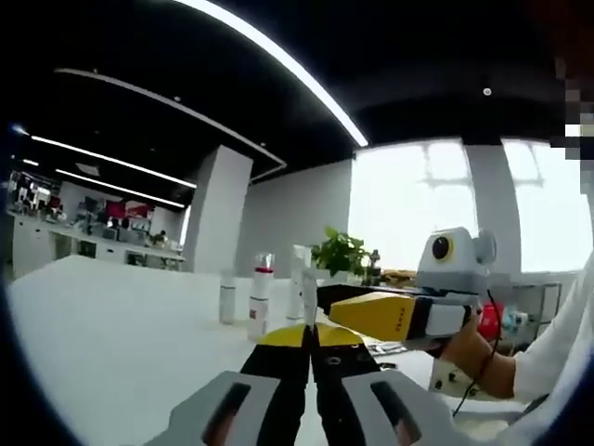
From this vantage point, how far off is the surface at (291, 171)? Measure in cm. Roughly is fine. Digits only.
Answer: 352
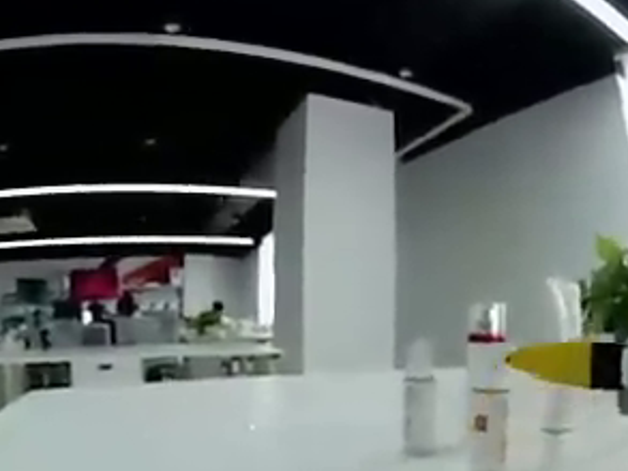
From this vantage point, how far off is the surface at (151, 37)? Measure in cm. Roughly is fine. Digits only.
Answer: 245
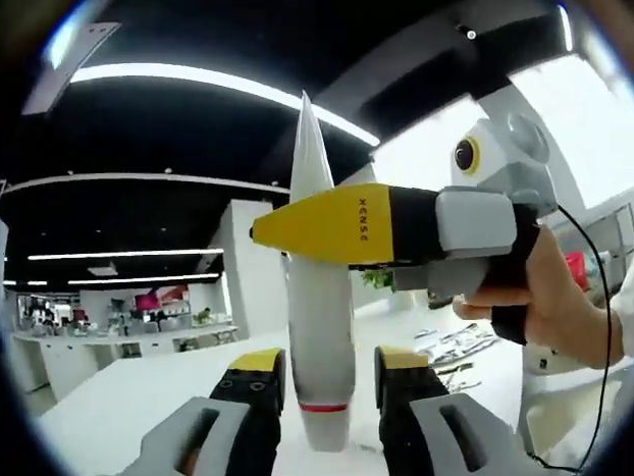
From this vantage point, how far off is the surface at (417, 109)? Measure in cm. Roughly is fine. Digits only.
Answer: 209
